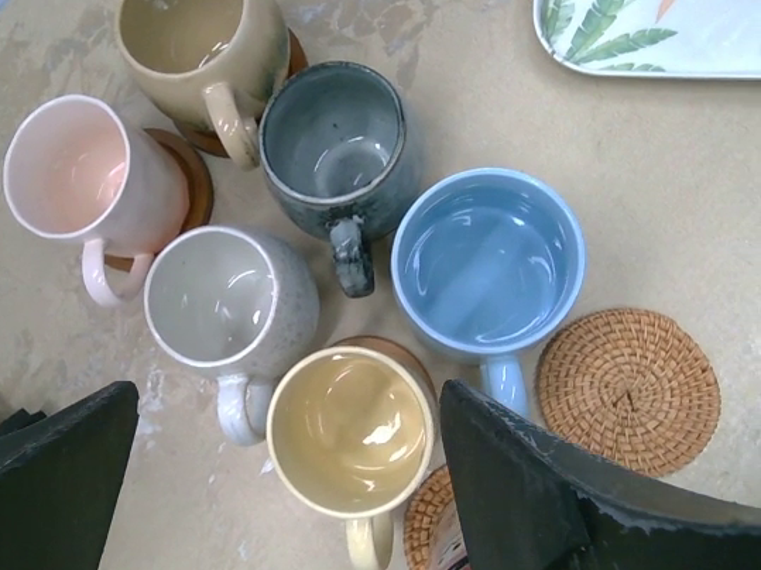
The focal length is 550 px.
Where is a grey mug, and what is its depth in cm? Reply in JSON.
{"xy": [340, 158], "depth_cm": 36.7}
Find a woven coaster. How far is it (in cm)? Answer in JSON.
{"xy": [626, 384], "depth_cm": 32.1}
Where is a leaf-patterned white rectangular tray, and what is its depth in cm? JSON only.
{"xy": [636, 17], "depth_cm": 34.4}
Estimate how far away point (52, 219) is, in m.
0.344
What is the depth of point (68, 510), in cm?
10.6
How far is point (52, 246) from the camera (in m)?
0.433
